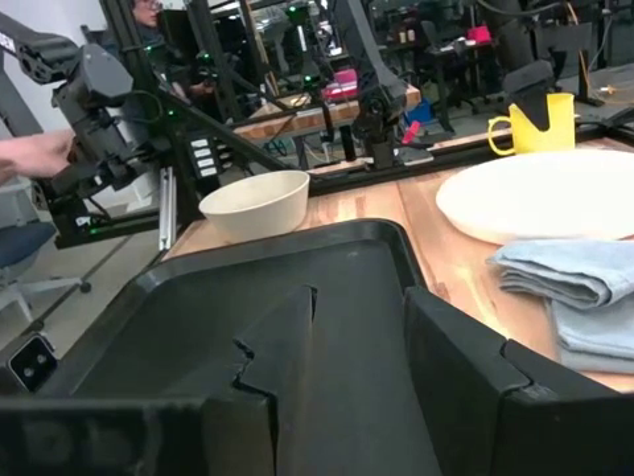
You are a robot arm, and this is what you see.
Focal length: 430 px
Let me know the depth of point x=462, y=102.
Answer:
Point x=462, y=102 sits about 4.395 m away.
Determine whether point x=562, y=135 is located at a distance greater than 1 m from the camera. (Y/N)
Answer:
N.
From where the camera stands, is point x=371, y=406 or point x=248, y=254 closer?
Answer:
Point x=371, y=406 is nearer.
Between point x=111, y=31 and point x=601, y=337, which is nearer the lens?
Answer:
Point x=601, y=337 is closer to the camera.
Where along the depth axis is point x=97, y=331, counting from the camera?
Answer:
Looks like 0.466 m.
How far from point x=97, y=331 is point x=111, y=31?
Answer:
Approximately 0.493 m.
